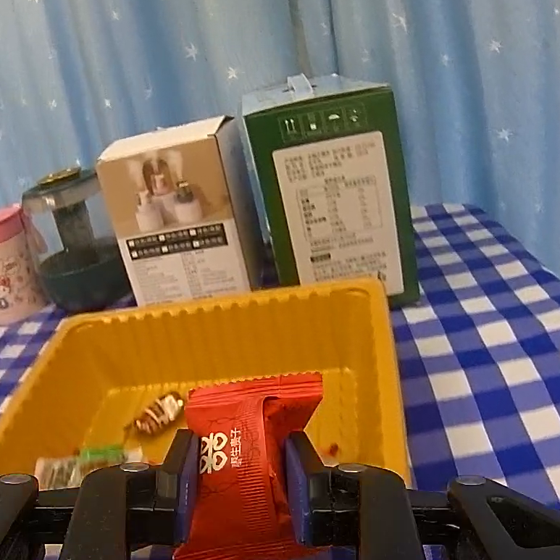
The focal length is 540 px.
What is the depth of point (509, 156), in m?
0.69
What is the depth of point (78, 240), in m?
0.65
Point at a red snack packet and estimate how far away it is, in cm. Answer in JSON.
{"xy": [240, 422], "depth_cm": 14.2}
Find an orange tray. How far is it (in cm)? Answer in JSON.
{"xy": [103, 367], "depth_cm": 46.4}
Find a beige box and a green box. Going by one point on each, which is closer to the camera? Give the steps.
Beige box: pixel (175, 187), depth ≈ 53.7 cm
Green box: pixel (324, 138), depth ≈ 42.6 cm
Depths: 42.6 < 53.7
Answer: green box
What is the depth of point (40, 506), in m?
0.09
